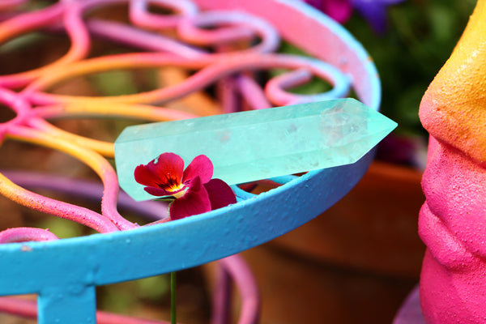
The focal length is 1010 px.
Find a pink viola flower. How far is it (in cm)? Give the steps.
Position in the image: (185, 185)
Endpoints: (135, 168), (236, 202)
Apparent size = √((236 - 135)² + (202 - 168)²) = 107 px
Real size ≈ 3.0 cm
Depth = focal length × real size / apparent size = 1010 × 3.0 / 107 = 28.3 cm
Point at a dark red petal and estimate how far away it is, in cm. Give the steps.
Position in the image: (190, 202)
Endpoints: (171, 219), (205, 189)
Apparent size = √((205 - 171)² + (219 - 189)²) = 45 px
Real size ≈ 1.3 cm
Depth = focal length × real size / apparent size = 1010 × 1.3 / 45 = 29.2 cm
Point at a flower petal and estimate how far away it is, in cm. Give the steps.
Position in the image: (161, 172)
Endpoints: (135, 178), (183, 167)
Apparent size = √((183 - 135)² + (178 - 167)²) = 49 px
Real size ≈ 1.4 cm
Depth = focal length × real size / apparent size = 1010 × 1.4 / 49 = 28.9 cm
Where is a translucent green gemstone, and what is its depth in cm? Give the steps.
Position in the image: (256, 140)
Endpoints: (115, 155), (394, 125)
Apparent size = √((394 - 115)² + (155 - 125)²) = 281 px
Real size ≈ 8.2 cm
Depth = focal length × real size / apparent size = 1010 × 8.2 / 281 = 29.5 cm
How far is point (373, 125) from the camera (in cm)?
28.6
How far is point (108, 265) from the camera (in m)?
0.26
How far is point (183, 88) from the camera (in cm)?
38.7
